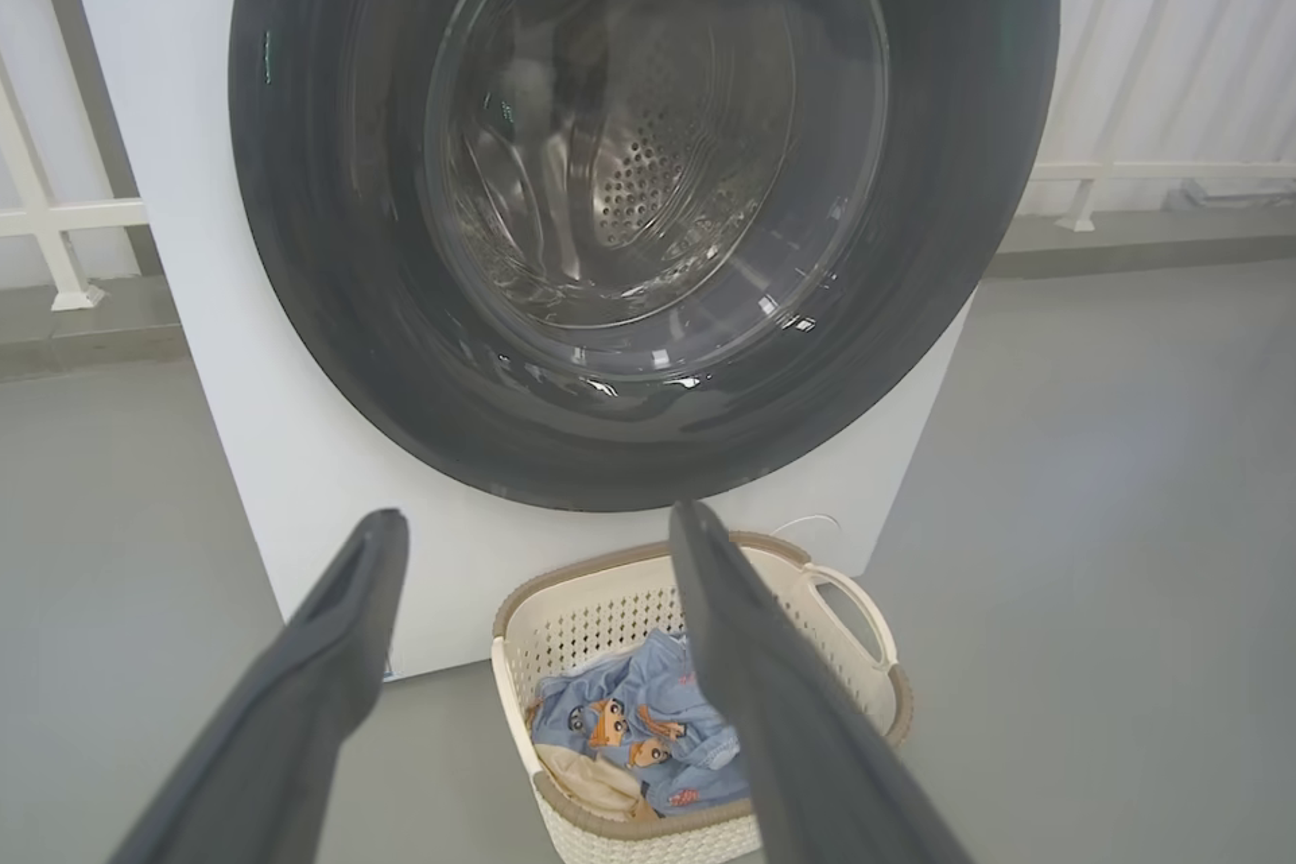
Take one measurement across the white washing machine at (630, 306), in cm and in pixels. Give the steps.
Physical span ≈ 51.4 cm
Edges: (179, 306), (966, 306)
Span in the image = 966 - 179 = 787 px
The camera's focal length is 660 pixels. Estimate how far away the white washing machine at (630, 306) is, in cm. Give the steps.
Distance = focal length * physical span / span in the image = 660 * 51.4 / 787 = 43.1 cm
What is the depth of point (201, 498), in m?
0.82
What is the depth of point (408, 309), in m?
0.39
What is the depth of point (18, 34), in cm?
85.0
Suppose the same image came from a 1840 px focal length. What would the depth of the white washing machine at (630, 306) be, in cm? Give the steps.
Distance = focal length * physical span / span in the image = 1840 * 51.4 / 787 = 120.2 cm
